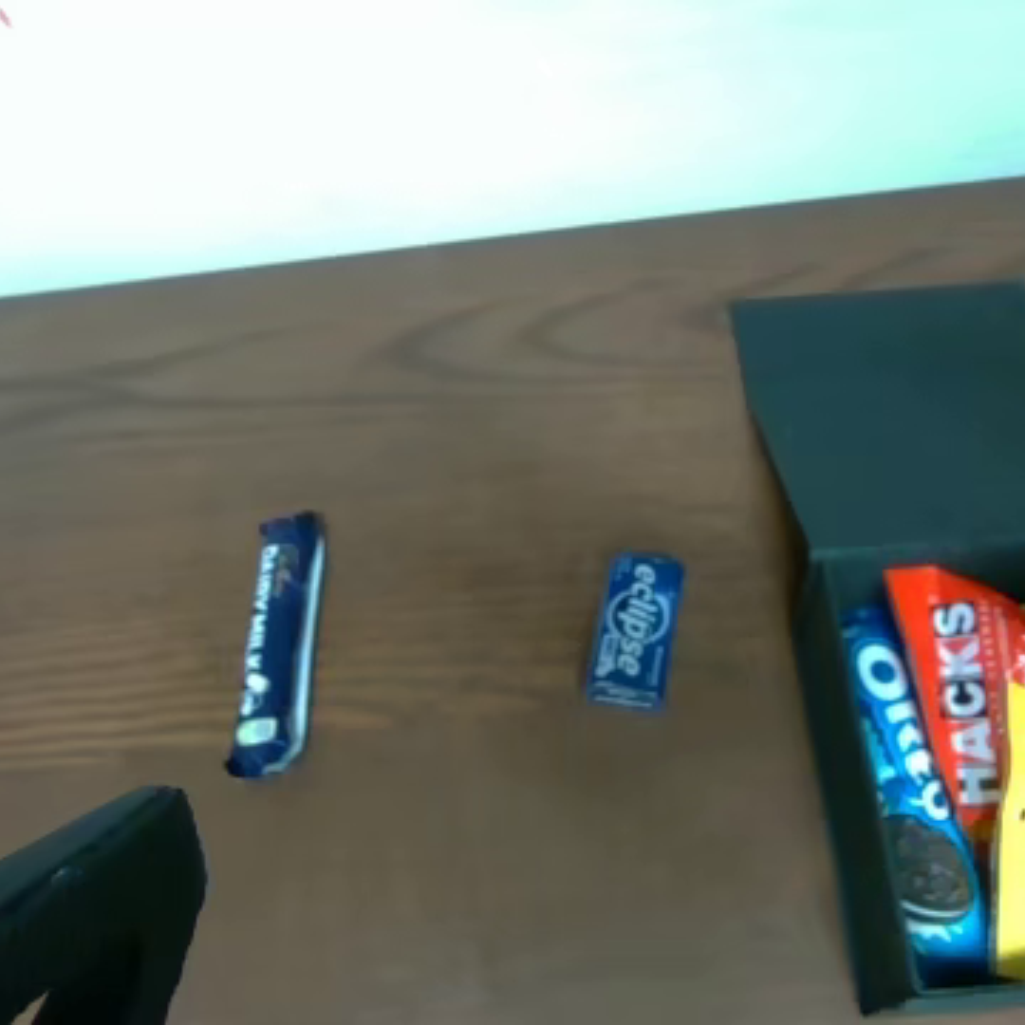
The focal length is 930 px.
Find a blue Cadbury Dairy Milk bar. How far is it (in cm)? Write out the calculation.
Pixel: (639, 616)
Edge pixels: (623, 703), (647, 554)
Size in the image = sqrt((647 - 623)^2 + (703 - 554)^2) = 151 px
Real size: about 7.9 cm
Distance = focal length * real size / size in the image = 930 * 7.9 / 151 = 48.7 cm
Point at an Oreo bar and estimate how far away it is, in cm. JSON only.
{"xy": [288, 579], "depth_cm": 48.5}
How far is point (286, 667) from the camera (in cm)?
46.1
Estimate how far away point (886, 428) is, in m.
0.519
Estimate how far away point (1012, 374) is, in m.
0.572
